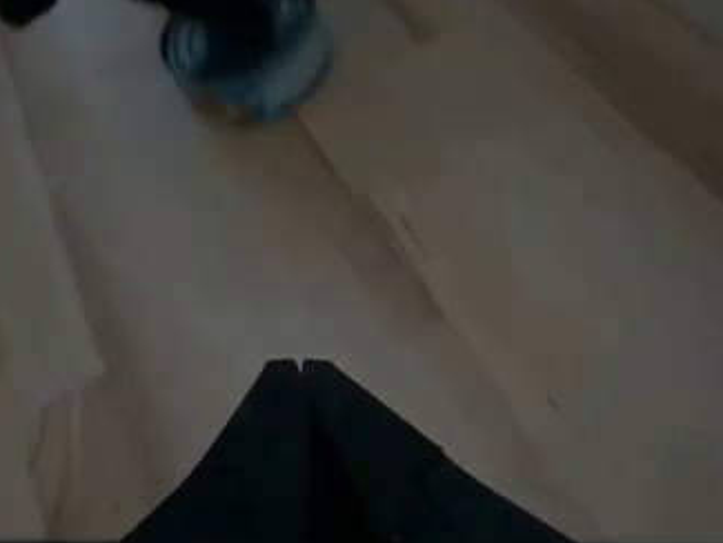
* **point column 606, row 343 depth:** 282 millimeters
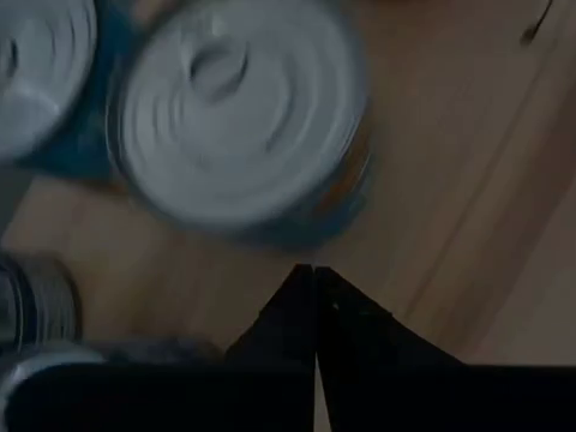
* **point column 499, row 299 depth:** 263 millimeters
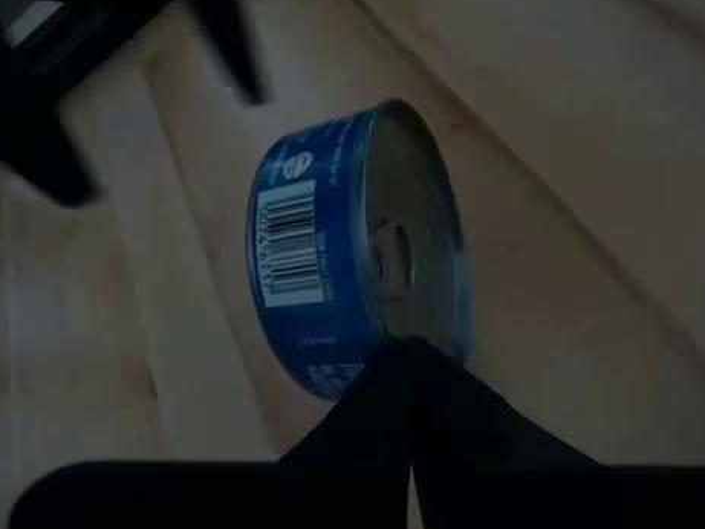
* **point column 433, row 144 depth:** 159 millimeters
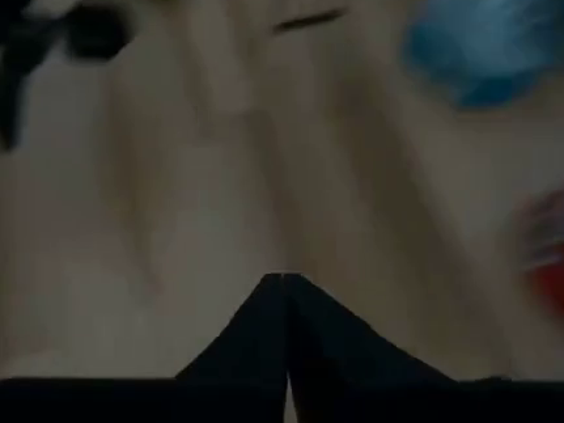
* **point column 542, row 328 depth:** 231 millimeters
